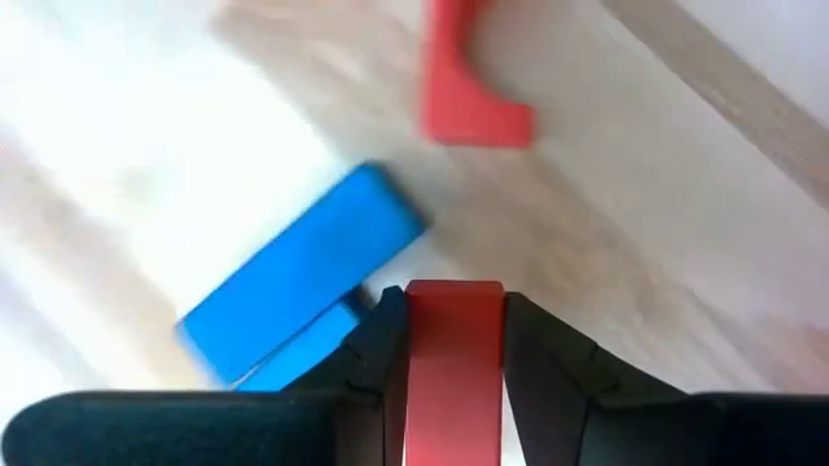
Not the length, the width: how wide is the blue block at (305, 291), in metres?
=> Approximately 0.029 m.
distance from the blue block at (305, 291) to the small red block at (452, 350), in metres?
=> Straight line: 0.061 m.
For the blue block at (305, 291) and the small red block at (452, 350), which is farther from the camera?
=> That would be the blue block.
